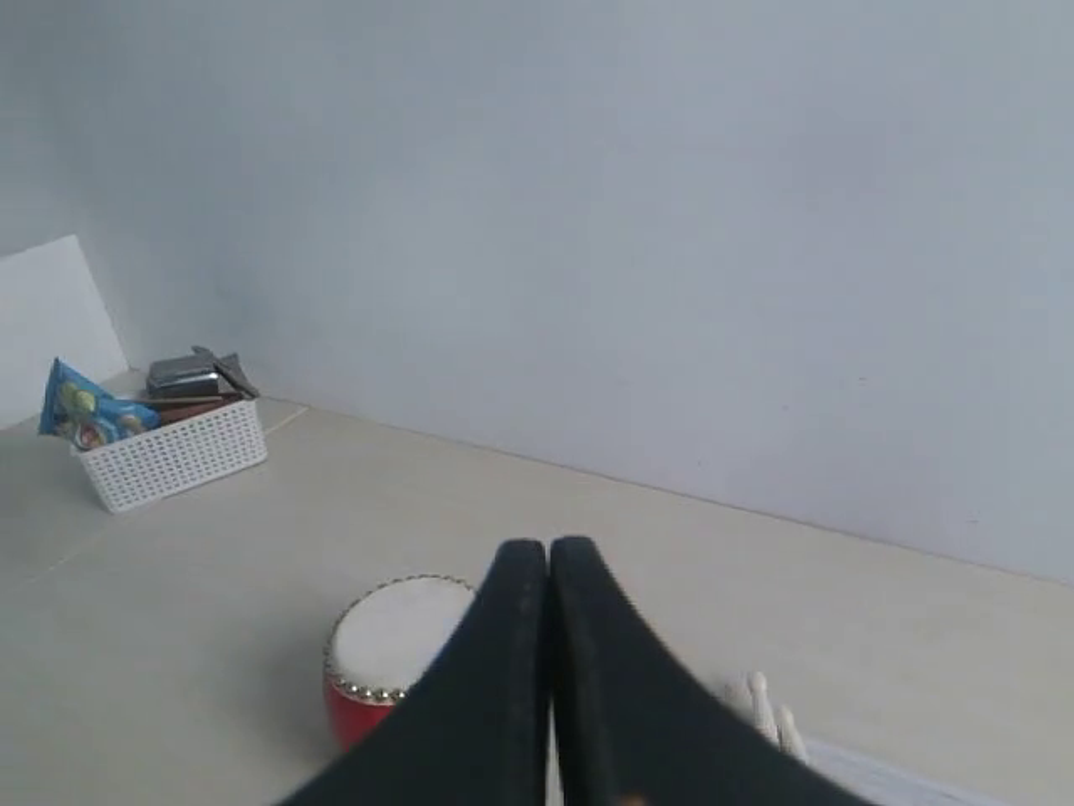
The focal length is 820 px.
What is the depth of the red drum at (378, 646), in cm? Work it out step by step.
Actual size ≈ 12.2 cm
Edges: (326, 708), (440, 576)
Size in the image = √((440 - 326)² + (708 - 576)²) = 174 px
Depth = focal length × actual size / size in the image = 820 × 12.2 / 174 = 57.5 cm
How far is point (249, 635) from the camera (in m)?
0.79
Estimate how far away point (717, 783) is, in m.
0.06
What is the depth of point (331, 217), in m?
1.00
